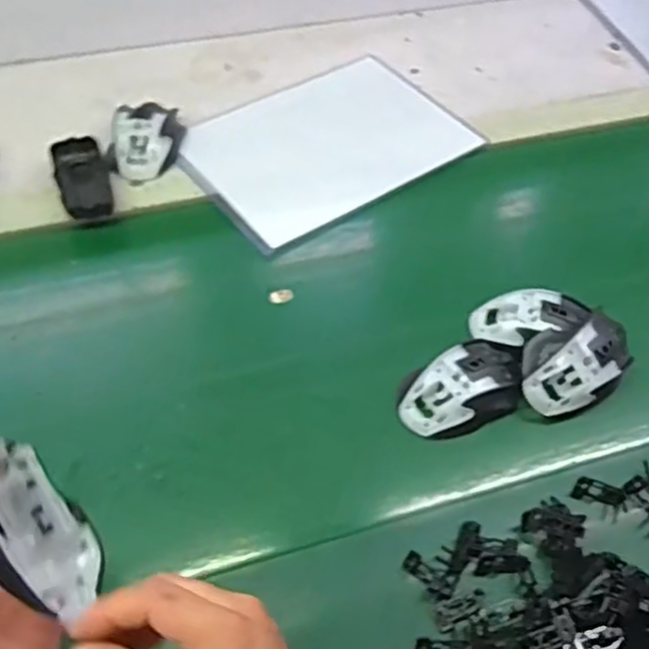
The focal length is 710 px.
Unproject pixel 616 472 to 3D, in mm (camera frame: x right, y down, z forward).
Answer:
(246, 127, 582)

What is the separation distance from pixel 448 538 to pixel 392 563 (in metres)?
0.050

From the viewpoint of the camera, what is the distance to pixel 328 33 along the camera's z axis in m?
0.980

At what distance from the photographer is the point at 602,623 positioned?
1.582 ft

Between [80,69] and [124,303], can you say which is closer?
[124,303]

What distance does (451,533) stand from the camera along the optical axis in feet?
1.745

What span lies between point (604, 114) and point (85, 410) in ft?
2.186

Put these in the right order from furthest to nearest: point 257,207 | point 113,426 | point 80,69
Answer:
1. point 80,69
2. point 257,207
3. point 113,426

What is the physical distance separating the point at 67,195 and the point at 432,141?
1.301ft

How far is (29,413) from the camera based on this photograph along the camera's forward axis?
64.3 centimetres

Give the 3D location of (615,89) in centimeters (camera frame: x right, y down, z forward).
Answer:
(35.7, -27.9, 92.1)

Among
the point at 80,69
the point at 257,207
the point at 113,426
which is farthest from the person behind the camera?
the point at 80,69

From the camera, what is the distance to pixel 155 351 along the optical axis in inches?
27.44

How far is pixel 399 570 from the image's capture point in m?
0.512

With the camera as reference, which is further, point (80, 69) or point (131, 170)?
point (80, 69)

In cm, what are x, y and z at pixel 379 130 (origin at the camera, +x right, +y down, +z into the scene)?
(6.3, -21.3, 85.1)

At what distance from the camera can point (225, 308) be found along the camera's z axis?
28.18 inches

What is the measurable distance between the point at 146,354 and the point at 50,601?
349 millimetres

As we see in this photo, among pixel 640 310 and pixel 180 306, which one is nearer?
pixel 180 306

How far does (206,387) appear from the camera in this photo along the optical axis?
0.702m

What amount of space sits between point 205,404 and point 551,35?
68.3 cm

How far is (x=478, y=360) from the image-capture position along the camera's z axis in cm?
62.0

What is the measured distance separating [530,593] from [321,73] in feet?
2.211
